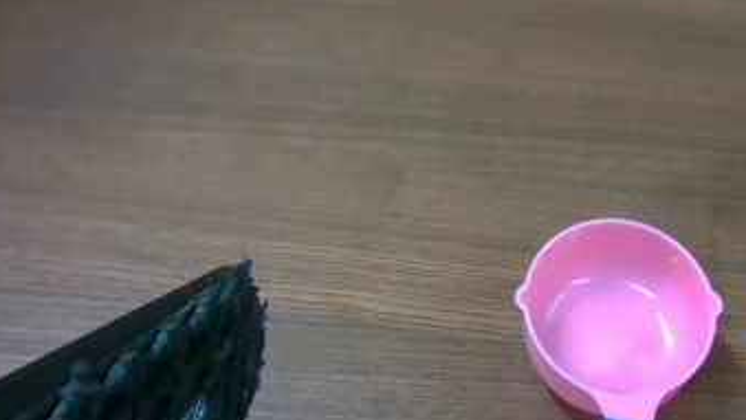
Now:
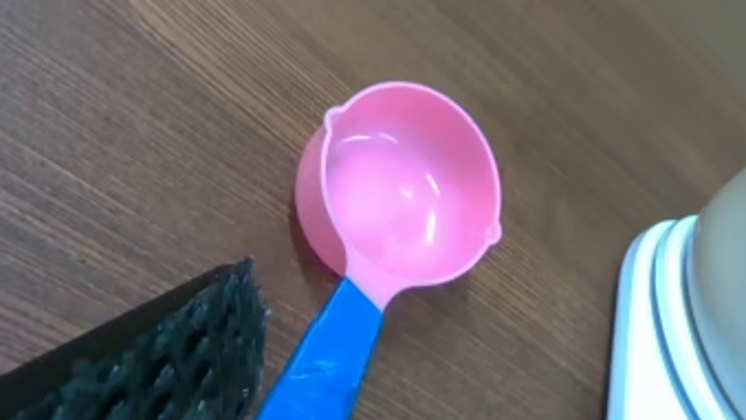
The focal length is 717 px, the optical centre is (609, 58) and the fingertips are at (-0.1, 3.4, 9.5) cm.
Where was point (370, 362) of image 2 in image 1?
out of view
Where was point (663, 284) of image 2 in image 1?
out of view
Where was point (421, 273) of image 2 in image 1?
[675, 376]
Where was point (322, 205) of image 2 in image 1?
[555, 373]
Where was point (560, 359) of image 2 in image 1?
out of view
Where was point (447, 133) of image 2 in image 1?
[629, 245]
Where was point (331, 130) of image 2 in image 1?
[527, 308]
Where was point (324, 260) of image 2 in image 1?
[591, 411]
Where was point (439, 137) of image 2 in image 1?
[625, 253]
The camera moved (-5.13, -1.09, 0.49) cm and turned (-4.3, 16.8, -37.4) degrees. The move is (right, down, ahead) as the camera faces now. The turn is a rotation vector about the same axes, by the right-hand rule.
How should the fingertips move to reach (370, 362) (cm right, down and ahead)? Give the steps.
In image 1: out of view, so can't triangulate
Depth by eye ≈ 24.0 cm
Right of the camera ≈ -8.1 cm
Down from the camera ≈ 10.3 cm
Offset = (right, down, depth) - fingertips = (-8.1, 10.3, 24.0) - (-0.1, 3.4, 9.5) = (-8.0, 6.9, 14.5) cm
Between the fingers? no
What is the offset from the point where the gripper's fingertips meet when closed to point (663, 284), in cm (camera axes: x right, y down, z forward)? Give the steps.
In image 1: out of view, so can't triangulate
Depth by eye ≈ 34.5 cm
Right of the camera = (x - centre x) * depth / focal length = (663 - 609) * 34.5 / 717 = 2.6 cm
Down from the camera = (y - centre y) * depth / focal length = (284 - 58) * 34.5 / 717 = 10.9 cm
Offset = (right, down, depth) - fingertips = (2.6, 10.9, 34.5) - (-0.1, 3.4, 9.5) = (2.7, 7.5, 25.0) cm
Between the fingers? no
